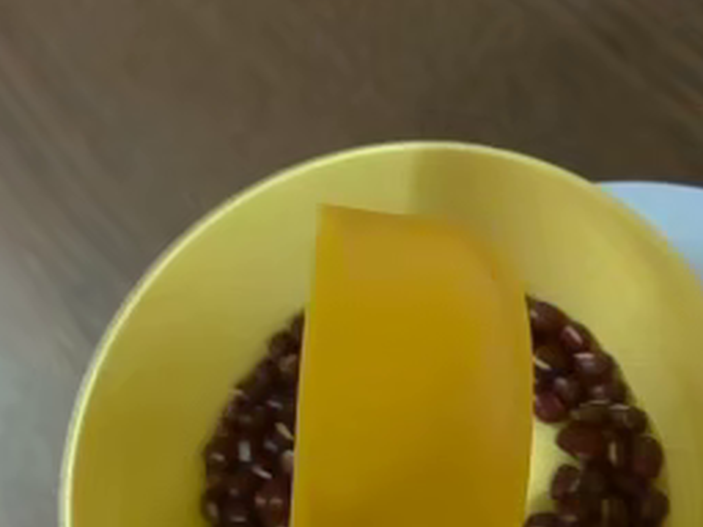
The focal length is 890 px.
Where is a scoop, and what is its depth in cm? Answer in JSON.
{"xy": [410, 476], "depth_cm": 10.9}
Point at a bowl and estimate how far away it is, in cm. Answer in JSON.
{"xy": [221, 292], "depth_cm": 18.5}
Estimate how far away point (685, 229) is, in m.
0.193
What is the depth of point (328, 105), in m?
0.280
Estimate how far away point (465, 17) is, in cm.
27.6
